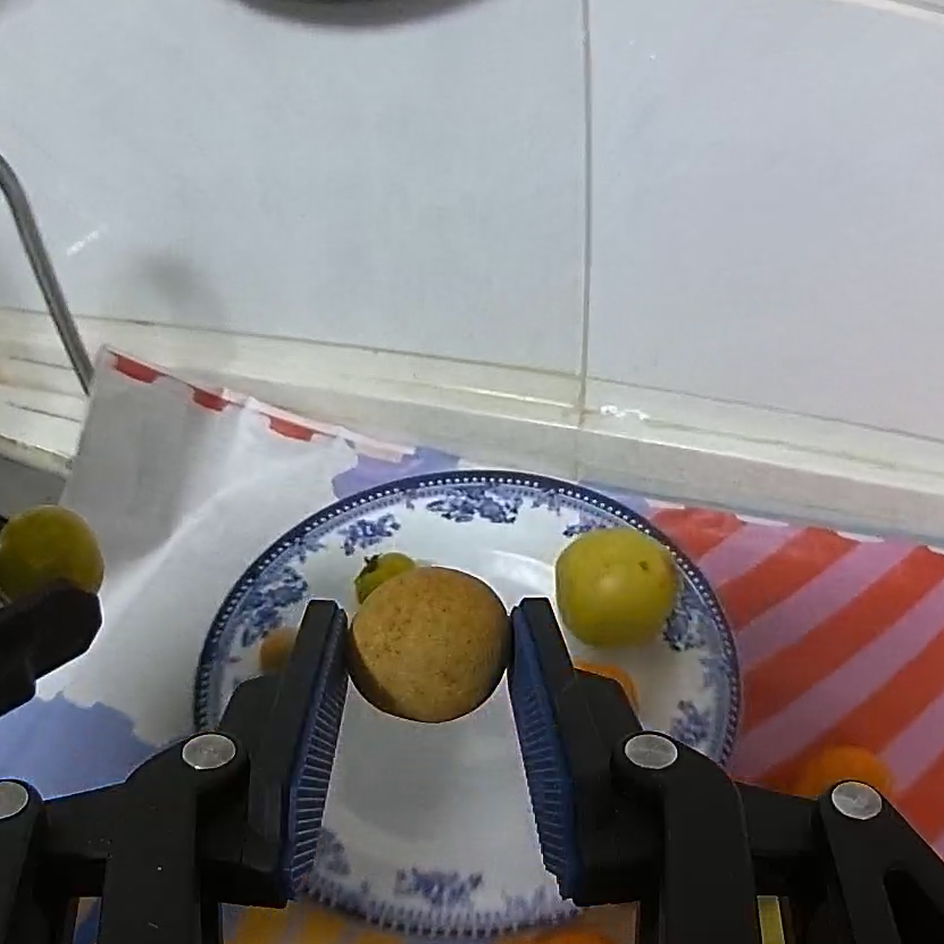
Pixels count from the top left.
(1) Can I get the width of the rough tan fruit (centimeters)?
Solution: 2.6
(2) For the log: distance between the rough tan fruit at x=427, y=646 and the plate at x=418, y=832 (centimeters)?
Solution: 15.9
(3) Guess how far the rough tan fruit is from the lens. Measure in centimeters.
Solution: 10.4
